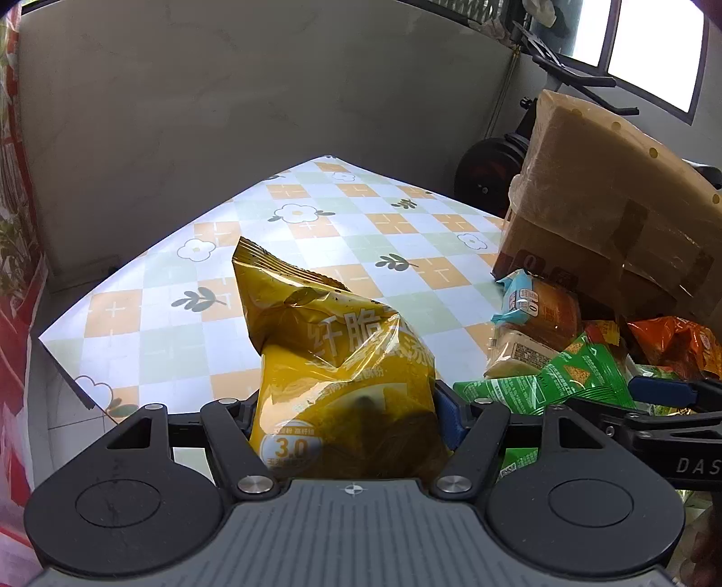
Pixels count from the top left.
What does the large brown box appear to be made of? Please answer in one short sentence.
It appears to be made of cardboard.
Tell me how far into the scene the checked tablecloth near 361,235 sits, measured from the camera. Give it in mm.
358 millimetres
how much deeper in the frame is the crinkly yellow snack bag near 334,361 than pixel 479,417
Give it in mm.
28 millimetres
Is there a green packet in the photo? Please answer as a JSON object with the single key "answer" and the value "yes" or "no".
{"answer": "yes"}
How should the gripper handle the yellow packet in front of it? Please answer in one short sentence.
It should grip the packet gently so as not to burst it or crush its contents.
